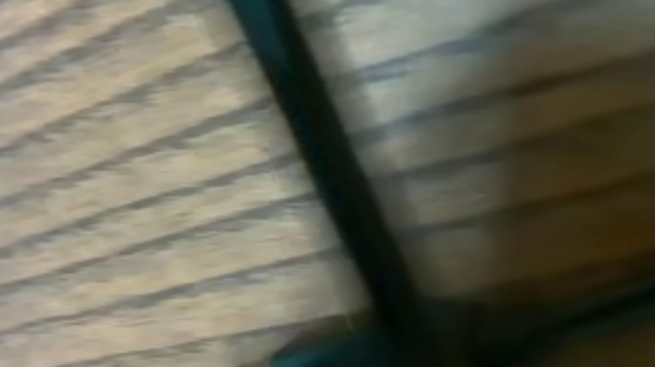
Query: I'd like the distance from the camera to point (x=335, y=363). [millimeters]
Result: Approximately 106 mm
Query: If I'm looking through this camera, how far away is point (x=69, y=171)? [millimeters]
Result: Approximately 123 mm
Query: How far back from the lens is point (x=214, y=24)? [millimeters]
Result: Approximately 108 mm
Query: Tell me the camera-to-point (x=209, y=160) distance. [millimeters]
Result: Approximately 112 mm
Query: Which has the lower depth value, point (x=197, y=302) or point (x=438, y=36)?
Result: Point (x=438, y=36)
